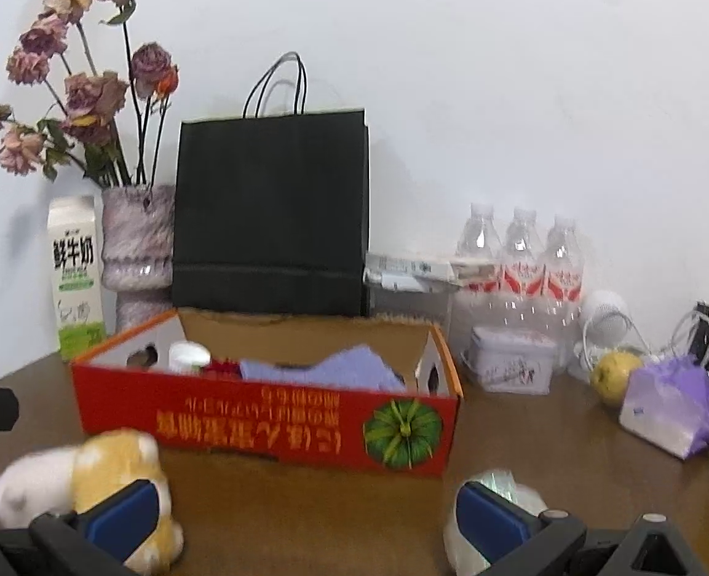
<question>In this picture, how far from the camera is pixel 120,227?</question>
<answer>Depth: 556 millimeters.</answer>
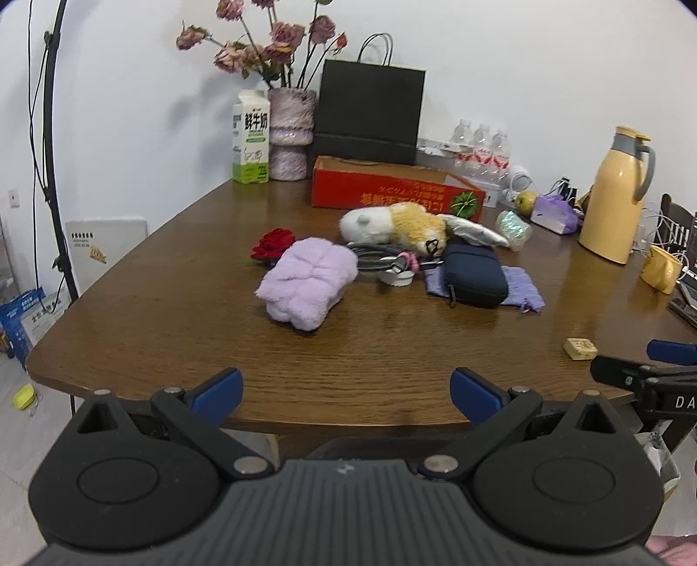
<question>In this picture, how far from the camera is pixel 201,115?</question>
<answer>Depth: 768 millimeters.</answer>
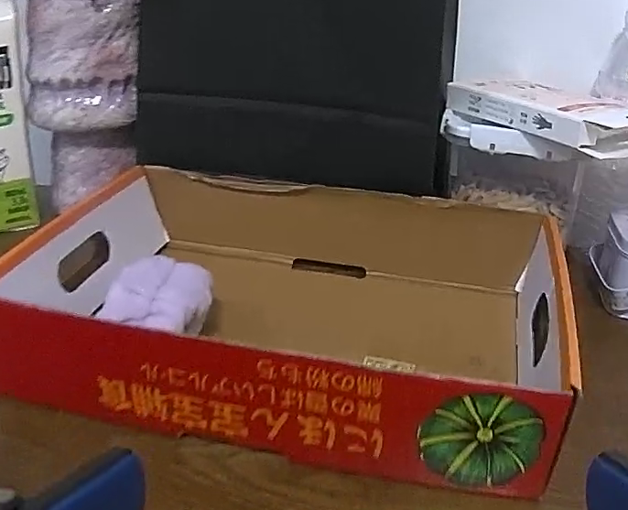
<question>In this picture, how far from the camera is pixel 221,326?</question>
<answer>Depth: 456 millimeters.</answer>
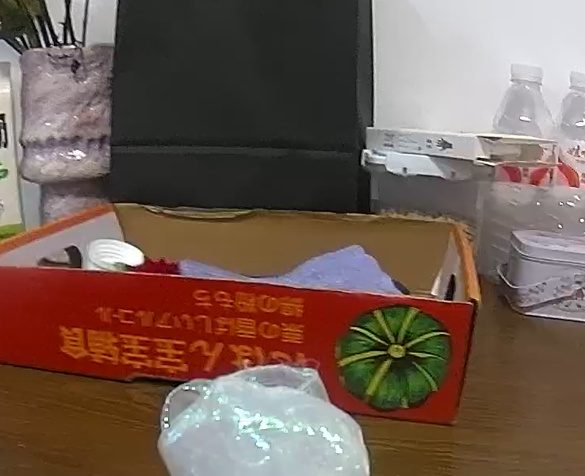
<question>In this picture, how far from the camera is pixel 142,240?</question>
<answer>Depth: 556 millimeters.</answer>
